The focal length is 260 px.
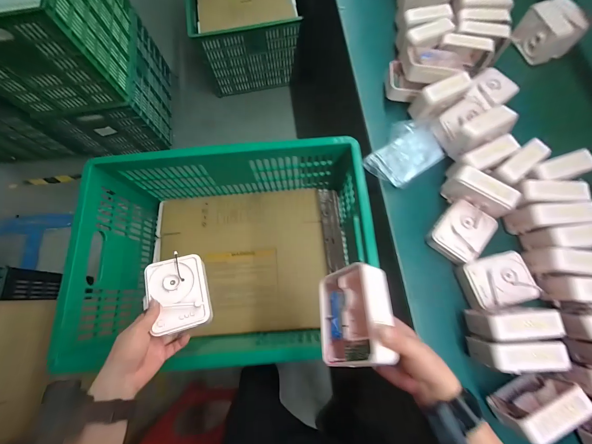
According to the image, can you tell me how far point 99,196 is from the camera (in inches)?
24.86

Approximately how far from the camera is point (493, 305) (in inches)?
20.23

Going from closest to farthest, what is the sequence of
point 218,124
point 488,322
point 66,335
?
point 488,322, point 66,335, point 218,124

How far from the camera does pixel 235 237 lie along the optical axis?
2.665 feet

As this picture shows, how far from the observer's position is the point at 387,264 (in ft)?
2.541

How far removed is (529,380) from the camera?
0.500 meters

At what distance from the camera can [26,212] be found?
146.9cm

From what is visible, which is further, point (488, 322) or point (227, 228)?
point (227, 228)

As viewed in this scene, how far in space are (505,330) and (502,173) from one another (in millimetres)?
326

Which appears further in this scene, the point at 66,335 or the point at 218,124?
the point at 218,124

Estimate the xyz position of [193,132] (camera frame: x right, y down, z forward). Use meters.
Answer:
(-0.600, -0.524, 1.504)

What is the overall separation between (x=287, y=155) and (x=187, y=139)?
3.564ft

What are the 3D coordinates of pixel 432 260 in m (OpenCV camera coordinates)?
(0.345, 0.098, 0.646)

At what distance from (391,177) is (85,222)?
2.408ft

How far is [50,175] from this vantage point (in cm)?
152.8

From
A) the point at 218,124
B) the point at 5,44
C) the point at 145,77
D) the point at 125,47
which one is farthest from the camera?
the point at 218,124

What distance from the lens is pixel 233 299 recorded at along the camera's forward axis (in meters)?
0.696

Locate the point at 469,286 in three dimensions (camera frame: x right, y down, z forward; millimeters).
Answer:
(365, 135, 539)

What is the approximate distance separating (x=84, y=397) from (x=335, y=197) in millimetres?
718

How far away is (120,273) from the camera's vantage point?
2.273 feet

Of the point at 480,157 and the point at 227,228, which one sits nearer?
the point at 480,157

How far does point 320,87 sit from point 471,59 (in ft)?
2.752

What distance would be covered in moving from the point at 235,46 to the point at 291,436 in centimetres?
163.2
